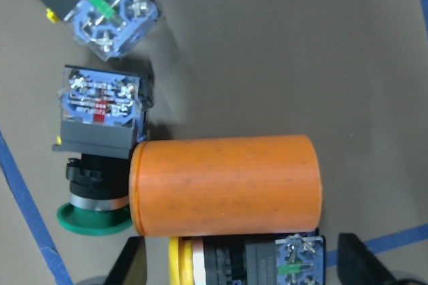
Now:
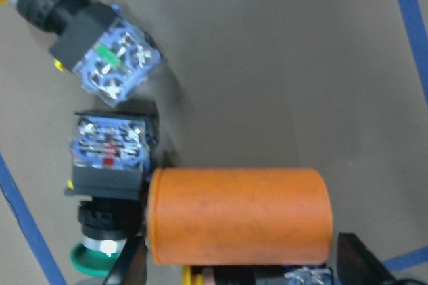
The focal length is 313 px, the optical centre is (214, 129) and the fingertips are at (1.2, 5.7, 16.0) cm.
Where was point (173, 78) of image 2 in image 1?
[171, 37]
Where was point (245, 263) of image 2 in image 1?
[233, 233]
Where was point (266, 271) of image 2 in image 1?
[256, 238]
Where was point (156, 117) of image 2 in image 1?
[152, 78]
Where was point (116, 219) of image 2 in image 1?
[105, 177]
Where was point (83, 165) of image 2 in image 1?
[72, 120]
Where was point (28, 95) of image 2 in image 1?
[20, 49]
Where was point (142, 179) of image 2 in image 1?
[133, 137]
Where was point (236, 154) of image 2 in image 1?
[234, 121]
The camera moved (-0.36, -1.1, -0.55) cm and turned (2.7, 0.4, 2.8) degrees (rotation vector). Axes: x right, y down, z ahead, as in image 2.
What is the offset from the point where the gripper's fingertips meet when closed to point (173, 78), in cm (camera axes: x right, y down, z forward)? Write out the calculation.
Same point in image 1: (171, 37)
Lens distortion: small
Without the rotation = (171, 37) rotated by (-2.7, -0.4, -2.8) degrees = (165, 55)
Parallax in y = 55 - 78 = -23 px
Pixels from centre = 55 - 129 = -74 px
Depth = (focal length * move down - pixels from centre * move ahead) / parallax = (313 * (-1.1) - (-74) * (-0.55)) / (-23) = (-344.3 - 40.7) / (-23) = -385 / (-23) = 16.7 cm
Right of the camera = (x - centre x) * depth / focal length = (173 - 214) * 16.7 / 313 = -2.2 cm
Down from the camera = (y - centre y) * depth / focal length = (78 - 129) * 16.7 / 313 = -2.7 cm
Offset = (right, down, depth) - fingertips = (-2.2, -2.7, 16.7) - (1.2, 5.7, 16.0) = (-3.4, -8.4, 0.7) cm
If I closed now, would that point be between the fingertips? no
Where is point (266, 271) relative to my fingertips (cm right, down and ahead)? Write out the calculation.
Same point in image 1: (256, 238)
Lens distortion: small
Without the rotation = (256, 238) rotated by (-2.7, -0.4, -2.8) degrees = (260, 253)
Parallax in y = 253 - 271 = -18 px
Pixels from centre = 253 - 129 = 124 px
Depth = (focal length * move down - pixels from centre * move ahead) / parallax = (313 * (-1.1) - 124 * (-0.55)) / (-18) = (-344.3 - (-68.2)) / (-18) = -276.1 / (-18) = 15.3 cm
Right of the camera = (x - centre x) * depth / focal length = (266 - 214) * 15.3 / 313 = 2.5 cm
Down from the camera = (y - centre y) * depth / focal length = (271 - 129) * 15.3 / 313 = 6.9 cm
Offset = (right, down, depth) - fingertips = (2.5, 6.9, 15.3) - (1.2, 5.7, 16.0) = (1.3, 1.2, -0.7) cm
If I closed now, would that point be between the fingertips? maybe
